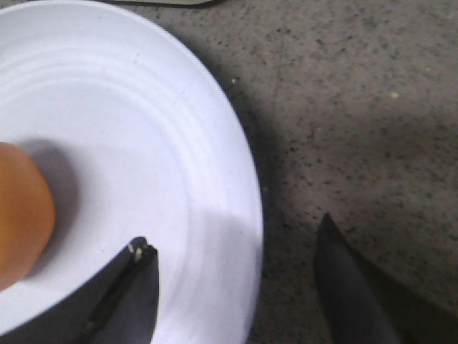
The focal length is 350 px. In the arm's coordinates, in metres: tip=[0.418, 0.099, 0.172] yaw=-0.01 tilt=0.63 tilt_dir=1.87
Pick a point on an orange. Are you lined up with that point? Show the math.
Orange: at (27, 213)
Spot straight below the gripper: (248, 258)
Gap right in the picture ≈ -0.095 m
Gap up in the picture ≈ 0.020 m
Picture right, in the arm's axes = (cos(yaw), sin(yaw)) = (cos(-0.01), sin(-0.01)) = (1.000, -0.010)
Picture up, in the arm's axes = (-sin(yaw), cos(yaw)) = (0.010, 1.000)
Move = gap right · picture right + gap up · picture up = -0.095 · (1.000, -0.010) + 0.020 · (0.010, 1.000) = (-0.095, 0.021) m
Target = tip + move = (0.418, 0.099) + (-0.095, 0.021) = (0.323, 0.120) m
Length of the move = √((-0.095)² + 0.021²) = 0.097 m
Lined up (within 0.02 m)? 0.097 ≥ 0.02, so no
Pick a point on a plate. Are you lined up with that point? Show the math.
Plate: at (131, 132)
Spot straight below the gripper: (248, 258)
Gap right in the picture ≈ -0.065 m
Gap up in the picture ≈ 0.064 m
Picture right, in the arm's axes = (cos(yaw), sin(yaw)) = (cos(-0.01), sin(-0.01)) = (1.000, -0.010)
Picture up, in the arm's axes = (-sin(yaw), cos(yaw)) = (0.010, 1.000)
Move = gap right · picture right + gap up · picture up = -0.065 · (1.000, -0.010) + 0.064 · (0.010, 1.000) = (-0.064, 0.065) m
Target = tip + move = (0.418, 0.099) + (-0.064, 0.065) = (0.354, 0.164) m
Length of the move = √((-0.064)² + 0.065²) = 0.091 m
Lined up (within 0.02 m)? 0.091 ≥ 0.02, so no
